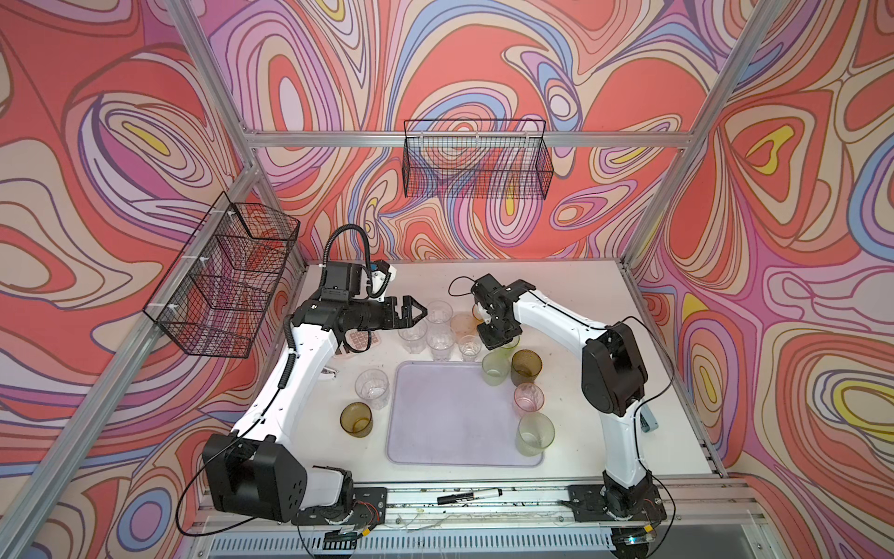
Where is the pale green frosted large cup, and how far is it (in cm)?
(535, 432), 83.7 cm
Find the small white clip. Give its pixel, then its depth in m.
(328, 374), 0.936 m
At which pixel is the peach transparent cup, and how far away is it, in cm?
(462, 324), 100.6 cm
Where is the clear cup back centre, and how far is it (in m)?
(439, 312), 1.048 m
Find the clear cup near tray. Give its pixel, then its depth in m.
(372, 385), 0.916 m
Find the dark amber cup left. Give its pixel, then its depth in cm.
(356, 419), 85.7 cm
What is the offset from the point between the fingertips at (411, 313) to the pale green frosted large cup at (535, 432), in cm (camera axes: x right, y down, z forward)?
29.9, 29.3, 5.2
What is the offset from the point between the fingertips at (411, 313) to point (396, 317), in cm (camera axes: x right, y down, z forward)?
-2.0, 0.3, -9.9
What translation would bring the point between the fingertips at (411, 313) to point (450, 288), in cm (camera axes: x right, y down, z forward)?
8.9, -5.9, 3.4
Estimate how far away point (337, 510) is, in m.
0.683
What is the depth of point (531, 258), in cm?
126.4
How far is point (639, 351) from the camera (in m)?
0.561
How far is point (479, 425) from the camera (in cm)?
87.9
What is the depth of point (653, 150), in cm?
96.4
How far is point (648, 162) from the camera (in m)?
0.984
